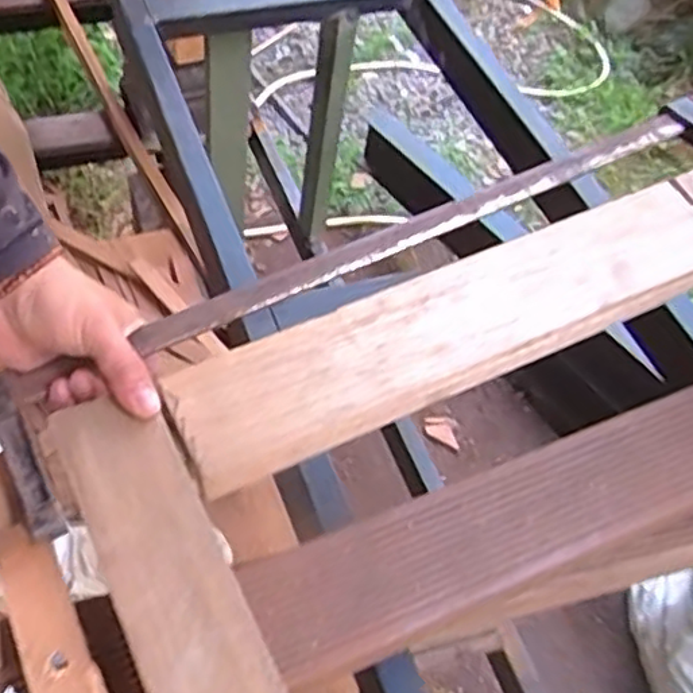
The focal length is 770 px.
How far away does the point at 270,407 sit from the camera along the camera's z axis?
0.436 metres

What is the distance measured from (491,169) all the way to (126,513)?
2.282 m

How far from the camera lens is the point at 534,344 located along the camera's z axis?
49.1cm

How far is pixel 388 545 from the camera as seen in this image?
0.447m

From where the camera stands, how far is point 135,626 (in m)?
0.357

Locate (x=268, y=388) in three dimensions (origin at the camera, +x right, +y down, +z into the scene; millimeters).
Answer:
(-46, 25, 443)

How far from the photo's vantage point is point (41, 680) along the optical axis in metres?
0.348

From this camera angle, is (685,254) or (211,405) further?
(685,254)

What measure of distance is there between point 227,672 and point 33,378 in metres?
0.209

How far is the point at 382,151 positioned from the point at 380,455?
3.941ft

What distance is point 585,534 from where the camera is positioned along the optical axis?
0.468 meters

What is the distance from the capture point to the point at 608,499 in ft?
1.585

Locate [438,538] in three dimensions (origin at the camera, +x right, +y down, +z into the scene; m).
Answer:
(0.054, 0.114, 0.455)

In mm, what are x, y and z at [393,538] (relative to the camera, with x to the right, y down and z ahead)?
(27, 113, 450)

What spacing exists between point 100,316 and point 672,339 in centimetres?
51.9

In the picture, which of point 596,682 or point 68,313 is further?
point 596,682

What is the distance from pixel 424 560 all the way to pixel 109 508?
183 mm

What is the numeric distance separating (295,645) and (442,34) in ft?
2.588

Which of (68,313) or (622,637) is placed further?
(622,637)

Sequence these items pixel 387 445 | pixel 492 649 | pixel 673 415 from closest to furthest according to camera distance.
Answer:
pixel 673 415
pixel 492 649
pixel 387 445

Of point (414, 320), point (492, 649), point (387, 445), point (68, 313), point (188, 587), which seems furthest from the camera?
point (387, 445)

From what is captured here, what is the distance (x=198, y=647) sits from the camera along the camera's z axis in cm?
35.8

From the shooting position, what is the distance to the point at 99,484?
398 mm
